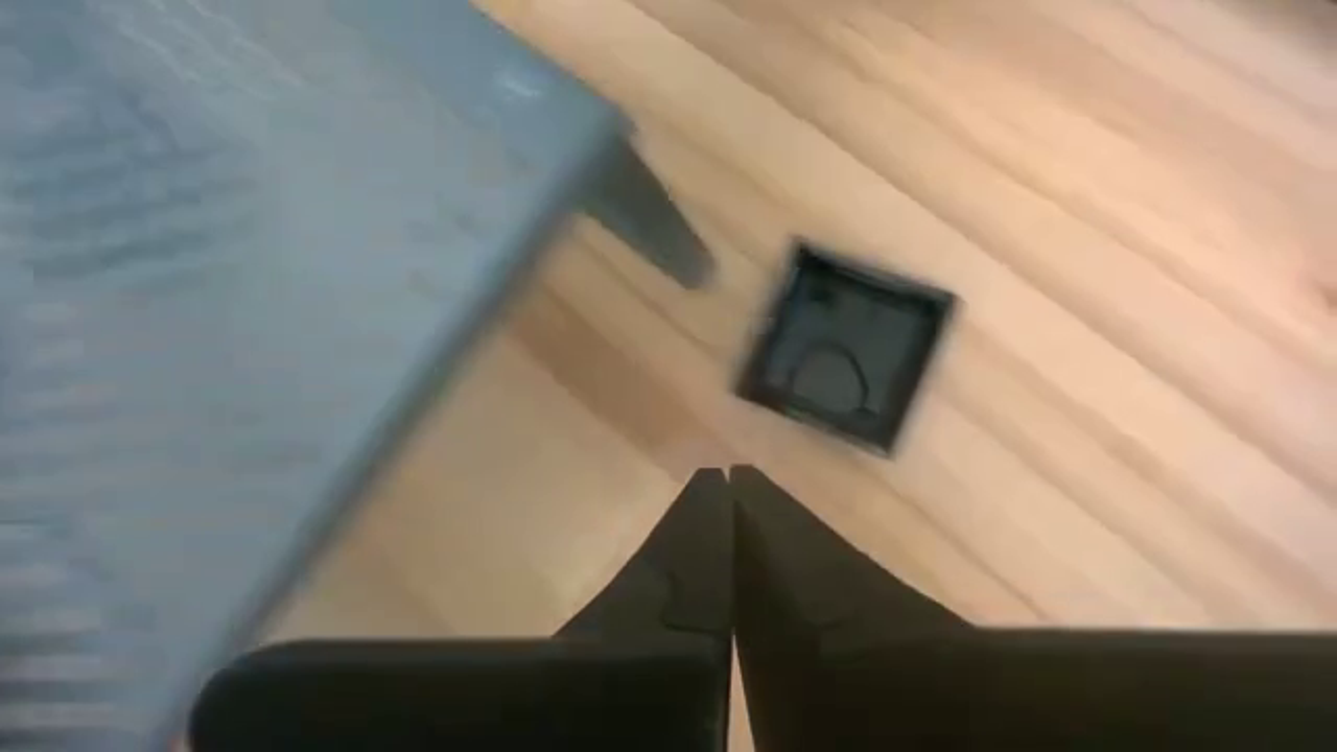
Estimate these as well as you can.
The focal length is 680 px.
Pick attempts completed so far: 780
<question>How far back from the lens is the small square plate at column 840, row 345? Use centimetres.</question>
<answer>About 25.3 cm.</answer>
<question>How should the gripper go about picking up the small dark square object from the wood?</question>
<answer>Open the jaws, line them up with two opposite sides of the square, and close gently.</answer>
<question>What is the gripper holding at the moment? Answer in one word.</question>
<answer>Nothing</answer>
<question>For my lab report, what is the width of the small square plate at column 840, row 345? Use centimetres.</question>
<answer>About 6.0 cm.</answer>
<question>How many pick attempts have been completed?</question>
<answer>780 pick attempts</answer>
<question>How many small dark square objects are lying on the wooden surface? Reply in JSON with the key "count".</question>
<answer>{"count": 1}</answer>
